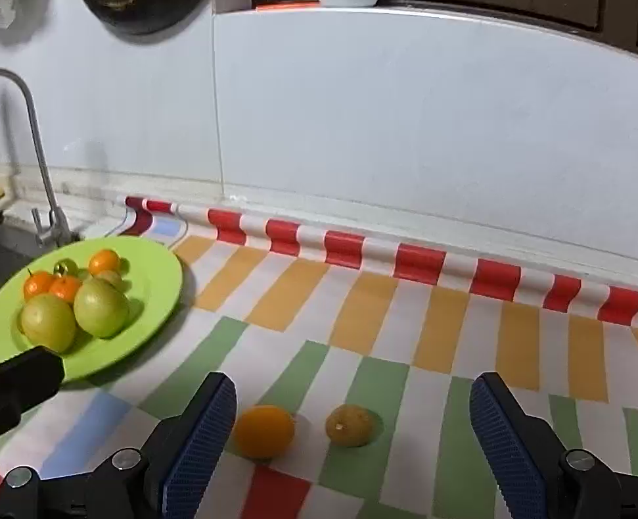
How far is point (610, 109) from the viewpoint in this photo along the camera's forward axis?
25.5 cm

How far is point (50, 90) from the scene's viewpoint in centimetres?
47.2

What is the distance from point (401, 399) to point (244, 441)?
0.369 feet

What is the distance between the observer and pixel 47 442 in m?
0.22

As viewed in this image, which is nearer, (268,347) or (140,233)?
(268,347)

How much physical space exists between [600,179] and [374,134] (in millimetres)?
210

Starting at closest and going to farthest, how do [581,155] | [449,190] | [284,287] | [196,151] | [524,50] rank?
[524,50], [581,155], [449,190], [284,287], [196,151]

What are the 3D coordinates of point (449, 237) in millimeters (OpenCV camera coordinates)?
(122, -21, 366)

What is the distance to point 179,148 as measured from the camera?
440mm

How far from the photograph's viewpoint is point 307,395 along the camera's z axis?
27.2cm

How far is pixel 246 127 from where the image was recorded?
0.40 metres

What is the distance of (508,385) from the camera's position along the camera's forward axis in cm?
27.0

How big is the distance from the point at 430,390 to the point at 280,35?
327 millimetres

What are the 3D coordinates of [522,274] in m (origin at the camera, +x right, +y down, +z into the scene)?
(0.183, 0.013, 0.333)

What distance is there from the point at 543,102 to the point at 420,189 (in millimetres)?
138

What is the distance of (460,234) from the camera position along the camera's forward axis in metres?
0.36

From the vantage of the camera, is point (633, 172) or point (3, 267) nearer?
point (633, 172)

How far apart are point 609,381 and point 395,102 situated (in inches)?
11.85

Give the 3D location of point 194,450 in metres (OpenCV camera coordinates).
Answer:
(-0.029, 0.043, 0.083)

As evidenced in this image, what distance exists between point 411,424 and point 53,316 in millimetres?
283

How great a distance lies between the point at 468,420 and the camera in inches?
9.71

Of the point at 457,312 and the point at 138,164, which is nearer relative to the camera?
the point at 457,312

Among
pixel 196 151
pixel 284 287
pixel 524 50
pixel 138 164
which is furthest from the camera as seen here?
pixel 138 164
